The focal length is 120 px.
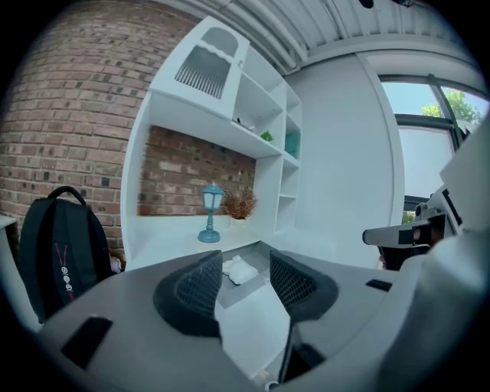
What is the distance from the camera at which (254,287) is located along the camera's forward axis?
228 millimetres

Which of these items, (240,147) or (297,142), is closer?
(240,147)

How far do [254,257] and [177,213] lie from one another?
0.472 metres

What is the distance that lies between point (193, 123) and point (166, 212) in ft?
1.507

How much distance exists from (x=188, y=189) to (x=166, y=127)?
340 millimetres

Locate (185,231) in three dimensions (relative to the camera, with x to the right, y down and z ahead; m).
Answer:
(-0.318, 0.193, 0.547)

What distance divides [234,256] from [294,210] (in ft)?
2.232

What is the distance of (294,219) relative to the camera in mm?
864

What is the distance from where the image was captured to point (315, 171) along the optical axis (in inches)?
30.89

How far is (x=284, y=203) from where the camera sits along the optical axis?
0.928m

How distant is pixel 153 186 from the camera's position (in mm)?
486

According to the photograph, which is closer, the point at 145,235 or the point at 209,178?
the point at 145,235

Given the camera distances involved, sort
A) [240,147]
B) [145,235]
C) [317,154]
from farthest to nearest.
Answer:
[317,154] > [240,147] > [145,235]

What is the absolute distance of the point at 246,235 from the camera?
43.5 cm

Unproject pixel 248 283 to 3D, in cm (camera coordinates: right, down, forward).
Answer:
(0.4, 18.9, 20.9)

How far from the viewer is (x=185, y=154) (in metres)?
0.578

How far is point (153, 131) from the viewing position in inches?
17.44
